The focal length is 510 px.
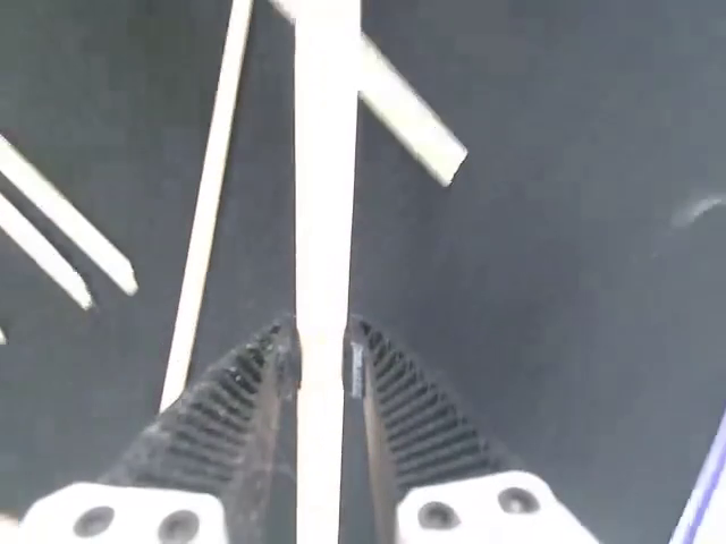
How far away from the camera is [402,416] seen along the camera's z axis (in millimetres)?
99

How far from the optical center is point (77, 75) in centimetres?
20.1

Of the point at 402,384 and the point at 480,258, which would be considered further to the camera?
the point at 480,258

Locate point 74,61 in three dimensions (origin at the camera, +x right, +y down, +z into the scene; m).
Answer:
(-0.109, -0.079, 0.200)

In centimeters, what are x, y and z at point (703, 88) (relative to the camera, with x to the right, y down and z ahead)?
(20.5, -10.4, 30.3)

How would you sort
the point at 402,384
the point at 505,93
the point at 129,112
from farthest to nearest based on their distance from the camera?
the point at 505,93 > the point at 129,112 > the point at 402,384

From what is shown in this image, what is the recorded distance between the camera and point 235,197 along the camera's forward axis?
0.733ft

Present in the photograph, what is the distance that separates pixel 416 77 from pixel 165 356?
17.1cm

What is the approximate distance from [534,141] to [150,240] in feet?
0.639

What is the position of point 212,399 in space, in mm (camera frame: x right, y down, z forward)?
(-27, 26, 99)

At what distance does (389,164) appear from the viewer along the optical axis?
0.802 ft

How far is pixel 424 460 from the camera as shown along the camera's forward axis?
89 mm

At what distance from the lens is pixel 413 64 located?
24.4 cm

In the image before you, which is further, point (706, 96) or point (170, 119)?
point (706, 96)

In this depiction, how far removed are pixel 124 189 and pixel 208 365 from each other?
8.1cm

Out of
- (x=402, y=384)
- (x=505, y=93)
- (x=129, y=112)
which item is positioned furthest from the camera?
(x=505, y=93)

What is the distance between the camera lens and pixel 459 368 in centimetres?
26.4

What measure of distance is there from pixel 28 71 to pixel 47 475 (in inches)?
6.23

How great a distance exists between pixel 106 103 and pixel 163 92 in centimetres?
2.3

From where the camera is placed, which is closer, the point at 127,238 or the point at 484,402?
the point at 127,238

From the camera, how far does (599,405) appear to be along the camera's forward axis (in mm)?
290

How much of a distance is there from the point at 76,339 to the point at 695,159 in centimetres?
34.1

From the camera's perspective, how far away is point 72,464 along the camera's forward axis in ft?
0.685
